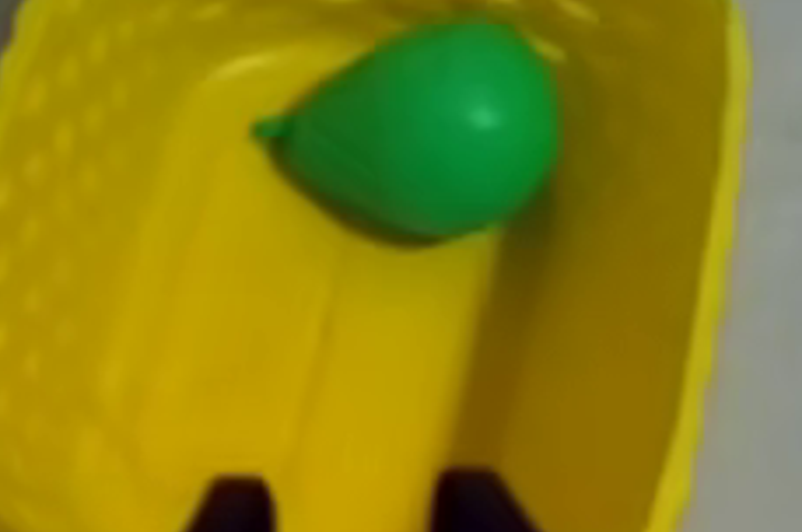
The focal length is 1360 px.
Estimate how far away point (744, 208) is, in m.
0.46
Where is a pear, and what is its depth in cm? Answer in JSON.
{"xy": [422, 131], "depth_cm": 41.1}
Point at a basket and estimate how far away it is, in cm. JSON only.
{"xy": [36, 208], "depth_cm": 37.8}
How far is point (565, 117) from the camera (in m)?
0.43
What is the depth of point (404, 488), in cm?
41.8
